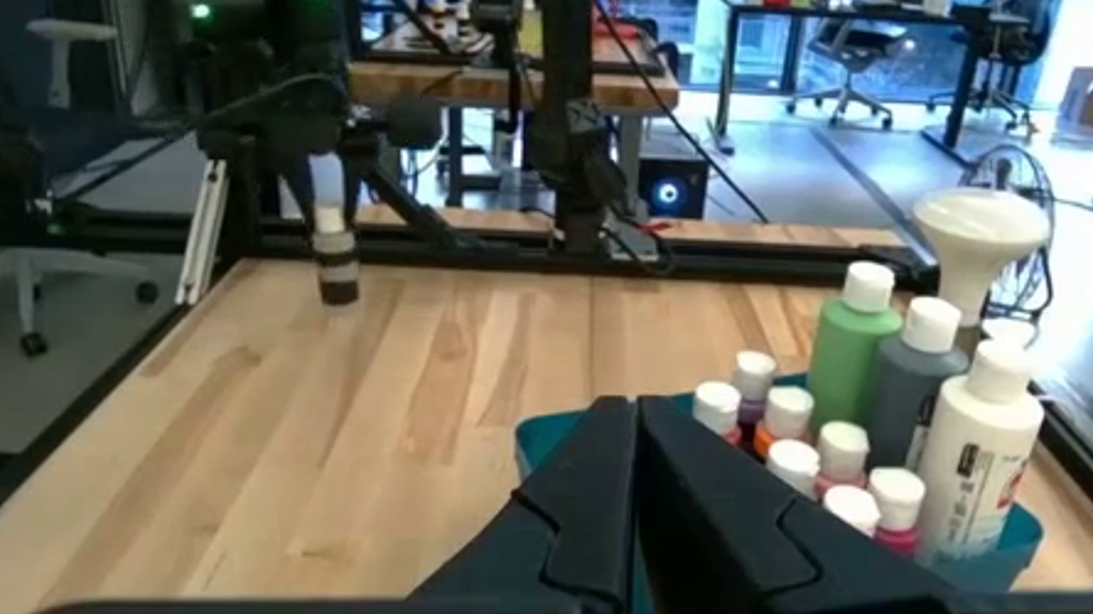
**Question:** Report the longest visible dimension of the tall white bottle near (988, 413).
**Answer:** About 0.112m

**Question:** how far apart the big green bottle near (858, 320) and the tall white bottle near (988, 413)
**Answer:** About 0.101m

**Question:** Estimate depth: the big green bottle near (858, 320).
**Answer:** About 0.479m

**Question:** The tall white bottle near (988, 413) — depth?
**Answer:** About 0.395m

